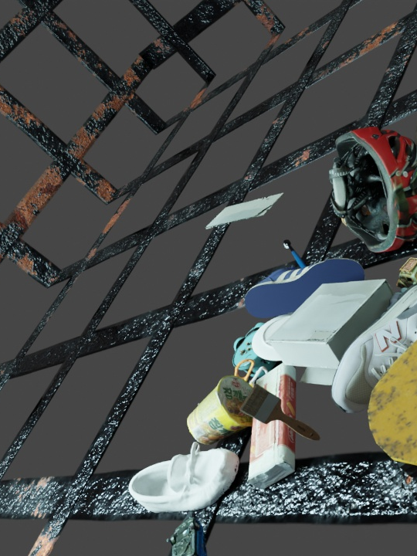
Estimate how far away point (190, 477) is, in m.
1.179
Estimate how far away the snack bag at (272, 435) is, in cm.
116.1
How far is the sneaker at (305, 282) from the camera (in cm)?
135.0
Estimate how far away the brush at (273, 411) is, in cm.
105.2
